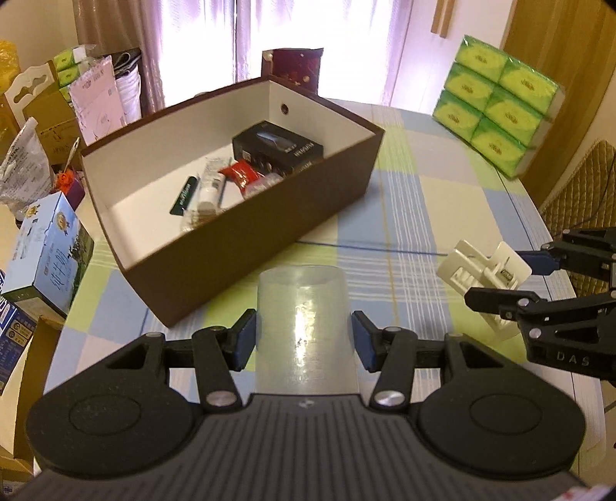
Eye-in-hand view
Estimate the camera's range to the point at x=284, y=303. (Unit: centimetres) Looks like 13.5 centimetres.
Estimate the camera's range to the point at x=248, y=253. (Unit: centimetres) Looks like 30.1 centimetres.
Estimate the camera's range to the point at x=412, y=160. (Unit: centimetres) Looks like 50.7 centimetres.
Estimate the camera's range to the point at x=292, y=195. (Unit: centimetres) Looks like 28.9 centimetres.
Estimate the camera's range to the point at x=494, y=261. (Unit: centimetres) Looks like 17.1 centimetres.
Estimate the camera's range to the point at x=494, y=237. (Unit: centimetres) Looks like 40.6 centimetres.
